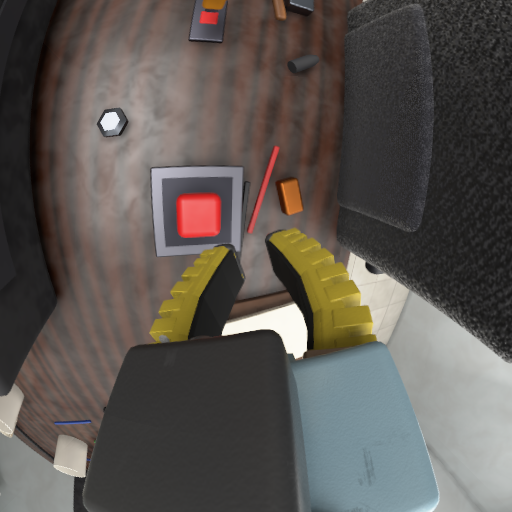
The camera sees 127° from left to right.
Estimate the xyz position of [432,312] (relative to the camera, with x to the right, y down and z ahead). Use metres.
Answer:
(1.623, 0.520, 1.645)

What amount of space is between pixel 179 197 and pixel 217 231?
6.4cm

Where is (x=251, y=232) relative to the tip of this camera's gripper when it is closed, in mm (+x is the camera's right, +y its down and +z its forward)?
(-6, -39, 212)

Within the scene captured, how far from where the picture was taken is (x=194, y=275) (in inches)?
4.59

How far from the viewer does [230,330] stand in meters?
0.387

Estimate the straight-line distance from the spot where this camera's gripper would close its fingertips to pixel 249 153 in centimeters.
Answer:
22.9

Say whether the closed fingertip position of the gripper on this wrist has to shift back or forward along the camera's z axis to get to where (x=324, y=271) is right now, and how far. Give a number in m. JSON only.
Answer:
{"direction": "back", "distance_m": 0.051}

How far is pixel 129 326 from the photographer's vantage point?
0.359 metres

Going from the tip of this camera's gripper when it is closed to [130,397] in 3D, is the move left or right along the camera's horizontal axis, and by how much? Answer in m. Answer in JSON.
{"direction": "left", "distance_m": 0.019}

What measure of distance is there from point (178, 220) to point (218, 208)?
0.169 ft

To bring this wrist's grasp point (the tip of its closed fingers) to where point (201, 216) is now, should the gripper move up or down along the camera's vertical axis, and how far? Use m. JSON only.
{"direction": "up", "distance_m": 0.051}

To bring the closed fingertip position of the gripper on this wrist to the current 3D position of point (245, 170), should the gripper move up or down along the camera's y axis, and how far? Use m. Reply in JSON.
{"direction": "up", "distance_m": 0.128}

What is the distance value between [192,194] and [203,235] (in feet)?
0.175

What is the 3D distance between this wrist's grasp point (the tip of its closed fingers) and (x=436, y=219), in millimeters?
229

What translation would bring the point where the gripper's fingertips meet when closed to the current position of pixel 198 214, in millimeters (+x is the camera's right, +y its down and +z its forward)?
(-69, -53, 127)

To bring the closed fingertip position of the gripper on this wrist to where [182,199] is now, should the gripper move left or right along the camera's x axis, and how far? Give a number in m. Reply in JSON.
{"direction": "left", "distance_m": 0.086}

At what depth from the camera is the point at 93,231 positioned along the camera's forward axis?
0.928 ft

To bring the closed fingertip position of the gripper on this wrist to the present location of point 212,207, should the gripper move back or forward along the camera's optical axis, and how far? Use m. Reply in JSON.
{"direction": "forward", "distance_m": 0.129}

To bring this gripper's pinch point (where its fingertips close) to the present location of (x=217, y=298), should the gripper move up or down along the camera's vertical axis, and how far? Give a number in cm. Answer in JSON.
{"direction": "down", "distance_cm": 1.9}

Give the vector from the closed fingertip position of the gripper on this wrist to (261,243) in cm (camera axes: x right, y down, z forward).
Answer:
(1.0, -2.3, 23.3)
